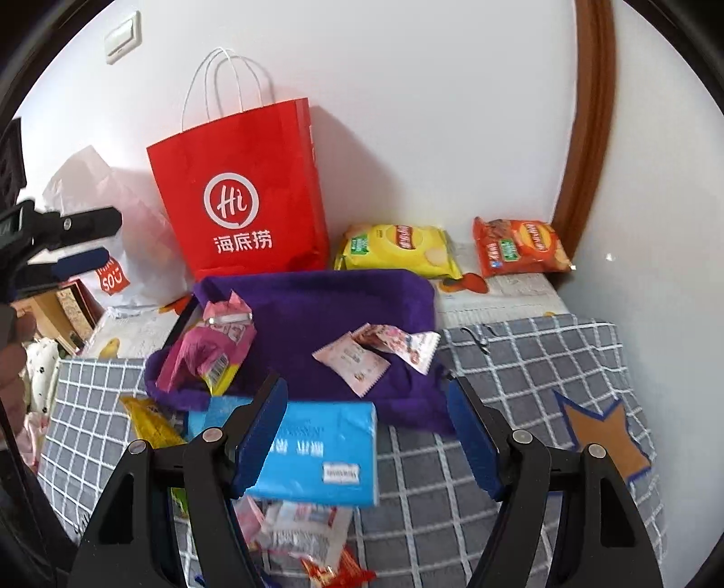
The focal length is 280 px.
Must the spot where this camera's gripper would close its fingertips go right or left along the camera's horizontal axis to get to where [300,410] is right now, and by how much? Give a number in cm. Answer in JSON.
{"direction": "left", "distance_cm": 5.6}

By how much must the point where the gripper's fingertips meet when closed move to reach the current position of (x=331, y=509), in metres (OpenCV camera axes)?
(-0.032, 0.134, 0.061)

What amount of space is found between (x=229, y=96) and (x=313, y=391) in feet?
1.442

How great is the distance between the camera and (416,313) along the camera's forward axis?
33.5 centimetres

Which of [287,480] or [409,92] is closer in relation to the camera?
[287,480]

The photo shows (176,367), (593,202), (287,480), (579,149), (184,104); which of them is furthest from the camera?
(593,202)

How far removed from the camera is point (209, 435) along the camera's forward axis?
0.068 meters

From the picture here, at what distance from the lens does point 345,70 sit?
11.45 inches

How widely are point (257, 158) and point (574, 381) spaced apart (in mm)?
479

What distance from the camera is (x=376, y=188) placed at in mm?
436

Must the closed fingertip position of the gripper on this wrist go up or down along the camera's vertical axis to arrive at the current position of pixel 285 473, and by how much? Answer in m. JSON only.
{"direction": "down", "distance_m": 0.087}

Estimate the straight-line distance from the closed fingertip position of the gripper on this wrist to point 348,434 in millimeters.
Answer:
94

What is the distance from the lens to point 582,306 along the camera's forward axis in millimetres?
448

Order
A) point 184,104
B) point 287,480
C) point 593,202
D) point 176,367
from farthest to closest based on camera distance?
point 593,202
point 184,104
point 176,367
point 287,480

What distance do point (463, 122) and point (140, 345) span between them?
634mm

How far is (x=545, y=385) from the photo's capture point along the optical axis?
0.894ft

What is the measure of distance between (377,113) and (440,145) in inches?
4.44

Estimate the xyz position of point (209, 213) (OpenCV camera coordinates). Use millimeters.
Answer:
(-223, -134, 333)

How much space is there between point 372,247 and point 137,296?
1.373 ft

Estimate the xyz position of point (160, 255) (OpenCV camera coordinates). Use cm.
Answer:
(-34.1, -8.7, 36.1)

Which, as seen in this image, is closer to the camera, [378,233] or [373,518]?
[373,518]

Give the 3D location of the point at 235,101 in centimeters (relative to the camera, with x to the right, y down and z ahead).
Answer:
(-20.2, -31.6, 30.2)

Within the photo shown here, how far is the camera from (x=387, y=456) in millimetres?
238

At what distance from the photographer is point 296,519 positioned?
0.580 ft

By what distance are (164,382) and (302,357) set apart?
16.8 centimetres

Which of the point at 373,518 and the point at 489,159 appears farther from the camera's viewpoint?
the point at 489,159

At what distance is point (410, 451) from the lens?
240mm
